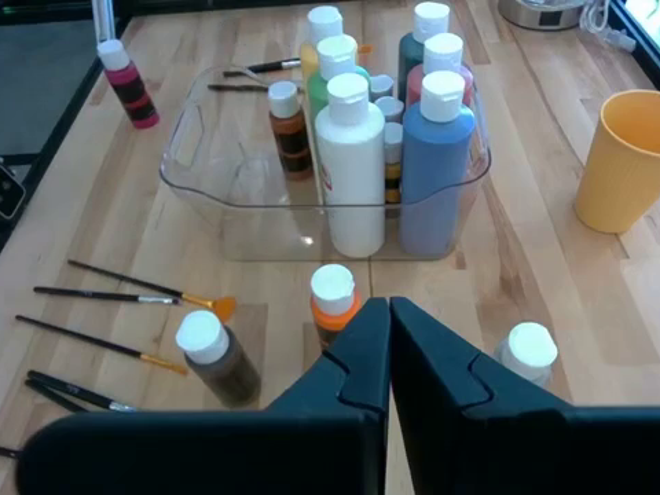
[INFO] depth reading for pixel 228,51: 64.3 centimeters
[INFO] measured distance pixel 228,51 to pixel 376,212: 43.6 centimeters
[INFO] pixel 524,88 ↔ pixel 523,458 distance: 57.8 centimeters
[INFO] Distance (pixel 292,187, pixel 162,312): 17.7 centimeters
[INFO] pixel 376,212 depth (from camera): 33.9 centimeters
